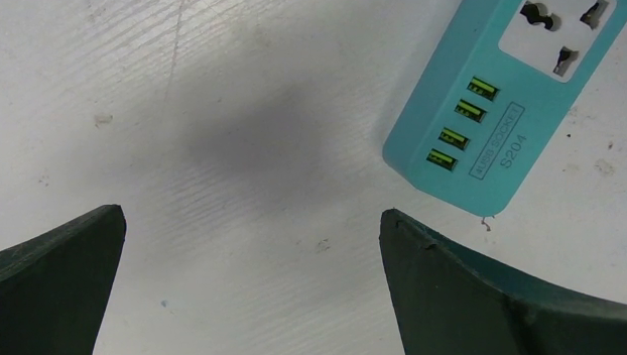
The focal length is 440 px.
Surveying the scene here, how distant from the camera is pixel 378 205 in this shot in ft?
0.716

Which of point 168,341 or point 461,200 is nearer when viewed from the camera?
point 461,200

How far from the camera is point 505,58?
0.564ft

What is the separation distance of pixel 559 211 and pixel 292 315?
0.146m

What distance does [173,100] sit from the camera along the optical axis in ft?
0.613

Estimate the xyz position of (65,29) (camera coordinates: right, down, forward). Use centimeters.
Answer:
(-10.4, -6.2, 17.0)

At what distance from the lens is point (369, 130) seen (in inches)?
8.08

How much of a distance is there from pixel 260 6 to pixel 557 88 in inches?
4.83

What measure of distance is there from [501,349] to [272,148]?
0.461 feet

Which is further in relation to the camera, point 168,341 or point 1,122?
point 168,341

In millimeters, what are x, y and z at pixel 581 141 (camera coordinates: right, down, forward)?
(128, -17, 223)

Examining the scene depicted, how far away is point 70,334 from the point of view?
0.104 meters

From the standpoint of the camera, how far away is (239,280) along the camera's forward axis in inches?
8.68

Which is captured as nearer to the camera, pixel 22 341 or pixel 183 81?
pixel 22 341

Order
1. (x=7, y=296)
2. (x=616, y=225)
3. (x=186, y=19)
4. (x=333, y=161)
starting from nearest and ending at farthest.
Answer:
1. (x=7, y=296)
2. (x=186, y=19)
3. (x=333, y=161)
4. (x=616, y=225)

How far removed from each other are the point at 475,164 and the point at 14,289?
16.4 centimetres

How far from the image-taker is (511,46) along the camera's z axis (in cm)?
17.1

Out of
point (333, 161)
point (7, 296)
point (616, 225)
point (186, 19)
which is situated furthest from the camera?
point (616, 225)

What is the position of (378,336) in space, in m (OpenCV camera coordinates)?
(0.035, 0.086, 0.244)

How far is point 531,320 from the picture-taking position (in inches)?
2.67

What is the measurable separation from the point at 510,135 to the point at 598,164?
3.03 inches

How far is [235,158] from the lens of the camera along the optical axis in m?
0.200
